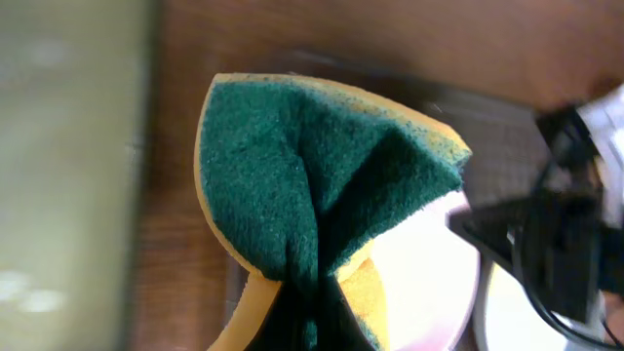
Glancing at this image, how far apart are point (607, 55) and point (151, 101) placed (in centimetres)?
58.8

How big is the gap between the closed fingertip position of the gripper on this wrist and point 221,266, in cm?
12.6

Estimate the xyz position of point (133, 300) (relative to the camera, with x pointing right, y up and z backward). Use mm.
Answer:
(-104, -72, -181)

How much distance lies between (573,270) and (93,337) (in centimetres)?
28.0

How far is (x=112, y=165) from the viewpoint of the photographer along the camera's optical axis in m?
0.180

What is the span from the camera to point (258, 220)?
0.084 meters

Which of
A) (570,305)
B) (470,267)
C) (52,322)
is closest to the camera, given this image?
(52,322)

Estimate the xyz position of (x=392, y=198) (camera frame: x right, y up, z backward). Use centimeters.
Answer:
(2.1, -0.6, -8.3)

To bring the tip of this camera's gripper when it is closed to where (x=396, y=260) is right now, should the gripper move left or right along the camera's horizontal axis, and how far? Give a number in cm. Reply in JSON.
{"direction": "right", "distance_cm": 6.9}

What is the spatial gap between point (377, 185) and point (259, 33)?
0.188 m

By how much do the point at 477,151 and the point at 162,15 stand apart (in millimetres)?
292

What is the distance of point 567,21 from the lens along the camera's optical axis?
40.9 cm

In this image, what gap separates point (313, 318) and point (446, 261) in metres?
0.243

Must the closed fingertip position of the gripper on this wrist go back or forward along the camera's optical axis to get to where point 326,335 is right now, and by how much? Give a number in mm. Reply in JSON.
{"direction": "back", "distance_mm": 36}

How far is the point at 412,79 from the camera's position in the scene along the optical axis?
0.285 metres

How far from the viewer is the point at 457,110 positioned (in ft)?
0.998

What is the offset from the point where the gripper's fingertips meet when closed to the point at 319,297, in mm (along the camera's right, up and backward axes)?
(2, 5, 20)

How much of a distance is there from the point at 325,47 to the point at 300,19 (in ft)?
0.092

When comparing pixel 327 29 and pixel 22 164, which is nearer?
pixel 22 164

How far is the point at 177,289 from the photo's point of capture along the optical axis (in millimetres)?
192

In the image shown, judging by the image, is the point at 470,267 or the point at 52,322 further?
the point at 470,267

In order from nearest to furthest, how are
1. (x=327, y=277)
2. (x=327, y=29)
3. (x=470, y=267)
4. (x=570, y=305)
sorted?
(x=327, y=277), (x=570, y=305), (x=327, y=29), (x=470, y=267)

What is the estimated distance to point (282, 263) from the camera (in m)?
0.082

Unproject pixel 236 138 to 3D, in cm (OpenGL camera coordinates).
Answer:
(-2.1, 1.0, -8.8)

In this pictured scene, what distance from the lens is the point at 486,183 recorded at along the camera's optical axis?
12.29 inches

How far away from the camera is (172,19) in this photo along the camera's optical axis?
20.5cm
